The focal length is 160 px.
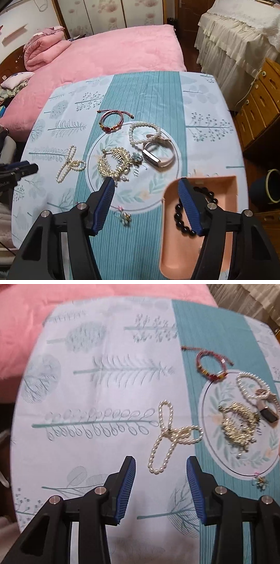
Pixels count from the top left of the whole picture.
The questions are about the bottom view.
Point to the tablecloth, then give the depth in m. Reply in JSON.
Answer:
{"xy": [104, 399], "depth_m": 0.223}

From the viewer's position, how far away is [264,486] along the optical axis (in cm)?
19.6

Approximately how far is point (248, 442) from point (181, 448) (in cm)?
11.3

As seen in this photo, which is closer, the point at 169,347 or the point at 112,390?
the point at 112,390

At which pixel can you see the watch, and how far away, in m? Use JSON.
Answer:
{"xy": [268, 409], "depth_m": 0.211}

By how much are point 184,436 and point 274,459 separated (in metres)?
0.192

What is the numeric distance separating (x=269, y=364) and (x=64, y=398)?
444mm

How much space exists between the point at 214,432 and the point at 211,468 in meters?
0.054

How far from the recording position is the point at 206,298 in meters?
0.511

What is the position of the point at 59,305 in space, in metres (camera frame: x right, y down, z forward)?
(-0.223, -0.296, 0.286)

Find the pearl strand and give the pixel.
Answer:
(169, 435)

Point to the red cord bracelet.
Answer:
(211, 367)

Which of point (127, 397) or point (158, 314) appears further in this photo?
point (158, 314)

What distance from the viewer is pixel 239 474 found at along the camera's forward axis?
203 mm

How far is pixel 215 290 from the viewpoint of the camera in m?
1.038

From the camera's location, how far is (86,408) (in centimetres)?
21.8

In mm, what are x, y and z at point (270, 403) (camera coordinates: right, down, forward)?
(262, -40, 241)

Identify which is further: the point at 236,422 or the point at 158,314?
the point at 158,314

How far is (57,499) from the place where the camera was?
0.072 meters

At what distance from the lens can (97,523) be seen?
5.9cm

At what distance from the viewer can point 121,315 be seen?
0.900 ft
